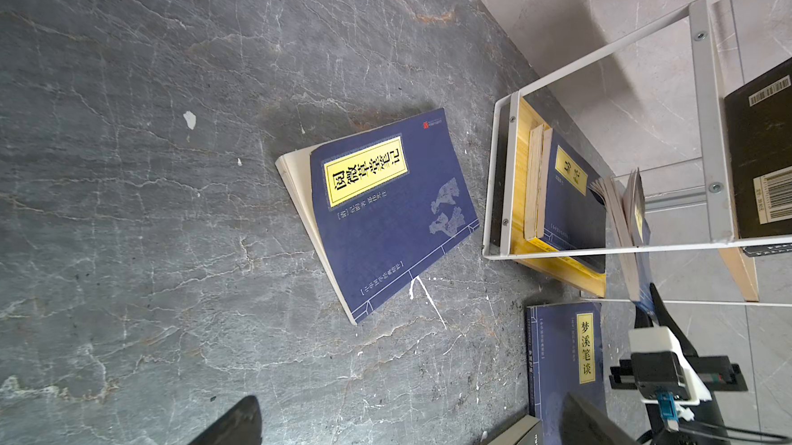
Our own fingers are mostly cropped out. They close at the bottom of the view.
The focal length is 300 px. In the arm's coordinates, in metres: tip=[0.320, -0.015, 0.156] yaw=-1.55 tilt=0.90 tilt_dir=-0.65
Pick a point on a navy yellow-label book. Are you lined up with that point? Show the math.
Navy yellow-label book: at (390, 194)
Going straight down, the gripper lands at: (275, 358)
Error right in the picture ≈ 0.081 m
Error up in the picture ≈ 0.123 m
Picture right, in the arm's axes = (cos(yaw), sin(yaw)) = (cos(-1.55), sin(-1.55)) = (0.021, -1.000)
Picture up, in the arm's axes = (-sin(yaw), cos(yaw)) = (1.000, 0.021)
Move = error right · picture right + error up · picture up = 0.081 · (0.021, -1.000) + 0.123 · (1.000, 0.021) = (0.125, -0.078) m
New position = tip + move = (0.320, -0.015) + (0.125, -0.078) = (0.445, -0.093) m
Length of the move = √(0.125² + (-0.078)²) = 0.147 m
Lined up (within 0.02 m)? 0.147 ≥ 0.02, so no
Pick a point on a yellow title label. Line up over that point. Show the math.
Yellow title label: at (357, 172)
Going straight down, the gripper lands at: (275, 358)
Error right in the picture ≈ 0.043 m
Error up in the picture ≈ 0.128 m
Picture right, in the arm's axes = (cos(yaw), sin(yaw)) = (cos(-1.55), sin(-1.55)) = (0.021, -1.000)
Picture up, in the arm's axes = (-sin(yaw), cos(yaw)) = (1.000, 0.021)
Move = error right · picture right + error up · picture up = 0.043 · (0.021, -1.000) + 0.128 · (1.000, 0.021) = (0.129, -0.040) m
New position = tip + move = (0.320, -0.015) + (0.129, -0.040) = (0.449, -0.055) m
Length of the move = √(0.129² + (-0.040)²) = 0.135 m
Lined up before moving (within 0.02 m)? 0.135 ≥ 0.02, so no
